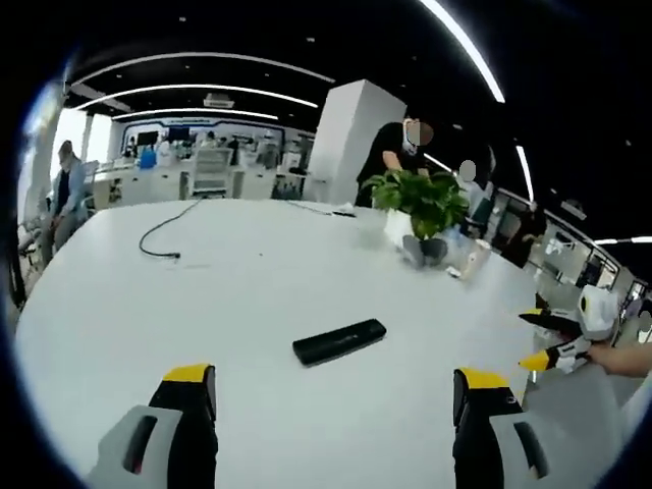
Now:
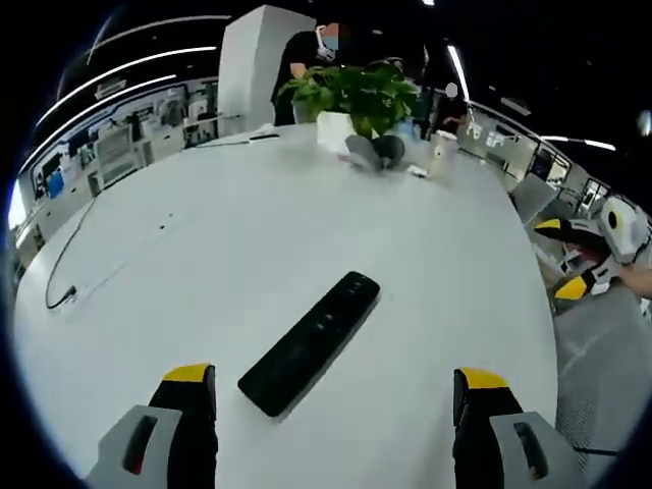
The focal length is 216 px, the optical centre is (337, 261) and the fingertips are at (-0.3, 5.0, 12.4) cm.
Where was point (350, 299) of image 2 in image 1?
[367, 332]
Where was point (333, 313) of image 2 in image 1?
[357, 335]
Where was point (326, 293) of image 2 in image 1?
[355, 323]
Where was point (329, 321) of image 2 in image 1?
[353, 338]
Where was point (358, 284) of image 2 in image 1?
[374, 326]
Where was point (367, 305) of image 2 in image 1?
[375, 337]
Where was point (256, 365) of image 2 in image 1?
[307, 338]
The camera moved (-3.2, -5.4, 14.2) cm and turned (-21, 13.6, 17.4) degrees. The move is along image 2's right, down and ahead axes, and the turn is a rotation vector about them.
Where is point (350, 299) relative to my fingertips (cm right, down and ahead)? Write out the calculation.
In image 1: (367, 332)
Lens distortion: small
Without the rotation = (367, 332) rotated by (21, -13.6, -17.4) degrees = (323, 247)
Disparity in y = 247 − 299 = -52 px
Pixels from centre = 247 − 261 = -14 px
Depth = (focal length × move down − pixels from centre × move ahead) ÷ disparity = (216 × (-5.4) − (-14) × 14.2) ÷ (-52) = (-1166.4 − (-198.8)) ÷ (-52) = -967.6 ÷ (-52) = 18.6 cm
Right of the camera = (x − centre x) × depth ÷ focal length = (350 − 337) × 18.6 ÷ 216 = 1.1 cm
Down from the camera = (y − centre y) × depth ÷ focal length = (299 − 261) × 18.6 ÷ 216 = 3.3 cm
From the fingertips = (right, down, depth) − fingertips = (1.1, 3.3, 18.6) − (-0.3, 5.0, 12.4) = (1.4, -1.7, 6.2) cm
Between the fingers? no
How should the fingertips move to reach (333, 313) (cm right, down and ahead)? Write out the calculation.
In image 1: (357, 335)
Lens distortion: small
Without the rotation = (357, 335) rotated by (21, -13.6, -17.4) degrees = (314, 253)
Disparity in y = 253 − 313 = -60 px
Pixels from centre = 253 − 261 = -8 px
Depth = (focal length × move down − pixels from centre × move ahead) ÷ disparity = (216 × (-5.4) − (-8) × 14.2) ÷ (-60) = (-1166.4 − (-113.6)) ÷ (-60) = -1052.8 ÷ (-60) = 17.5 cm
Right of the camera = (x − centre x) × depth ÷ focal length = (333 − 337) × 17.5 ÷ 216 = -0.3 cm
Down from the camera = (y − centre y) × depth ÷ focal length = (313 − 261) × 17.5 ÷ 216 = 4.2 cm
From the fingertips = (right, down, depth) − fingertips = (-0.3, 4.2, 17.5) − (-0.3, 5.0, 12.4) = (0.0, -0.8, 5.1) cm
Between the fingers? no
